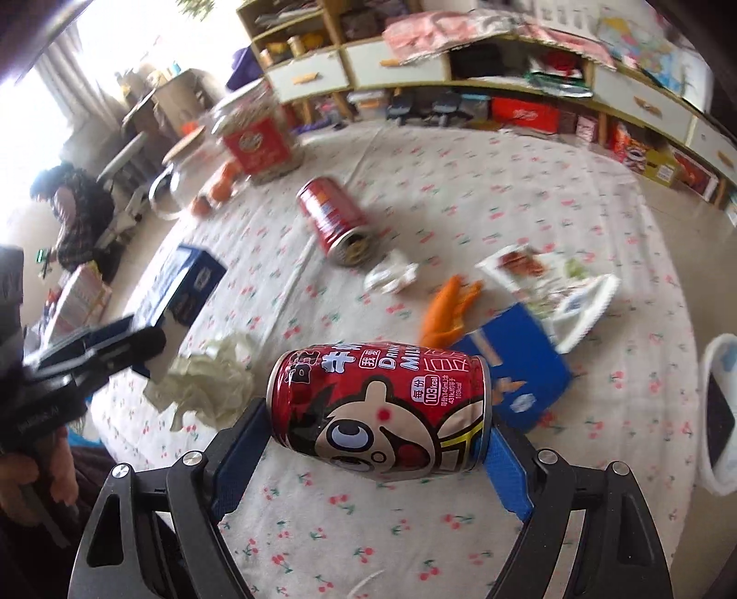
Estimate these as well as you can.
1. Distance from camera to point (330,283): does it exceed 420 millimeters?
nope
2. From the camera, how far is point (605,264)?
18.7 centimeters, roughly.
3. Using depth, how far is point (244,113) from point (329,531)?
Around 45.9 centimeters.
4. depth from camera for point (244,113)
Close to 27.1 centimeters.
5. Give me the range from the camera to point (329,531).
Looks like 15.6 centimeters.
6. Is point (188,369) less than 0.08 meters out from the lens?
nope
